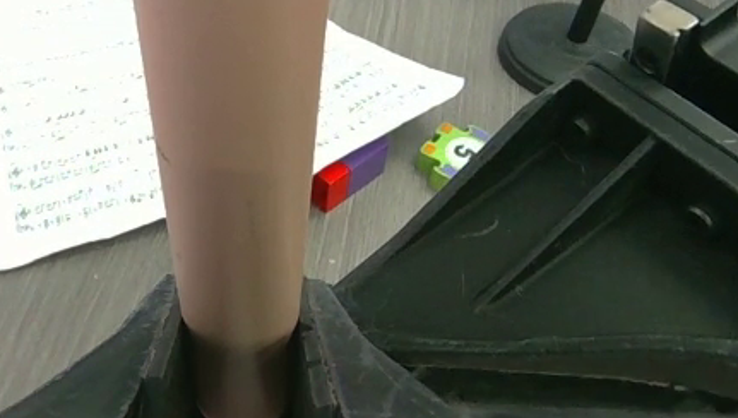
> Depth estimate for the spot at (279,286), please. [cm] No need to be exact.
Roughly 10 cm.
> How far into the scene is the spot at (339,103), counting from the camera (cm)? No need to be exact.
Roughly 54 cm.
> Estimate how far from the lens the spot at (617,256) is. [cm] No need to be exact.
Roughly 16 cm.
